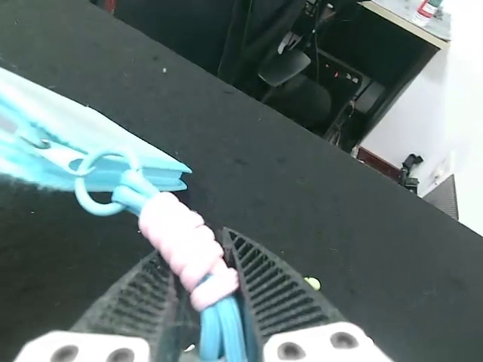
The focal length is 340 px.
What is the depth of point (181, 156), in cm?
33.5
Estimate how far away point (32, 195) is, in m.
0.261
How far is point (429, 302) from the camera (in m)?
0.319
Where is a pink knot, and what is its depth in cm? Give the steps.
Position in the image: (176, 230)
Opposite edges: (168, 262), (212, 231)
Span in pixels = √((212 - 168)² + (262 - 231)²) = 54 px
True span ≈ 1.7 cm
Depth = focal length × true span / span in pixels = 340 × 1.7 / 54 = 10.7 cm
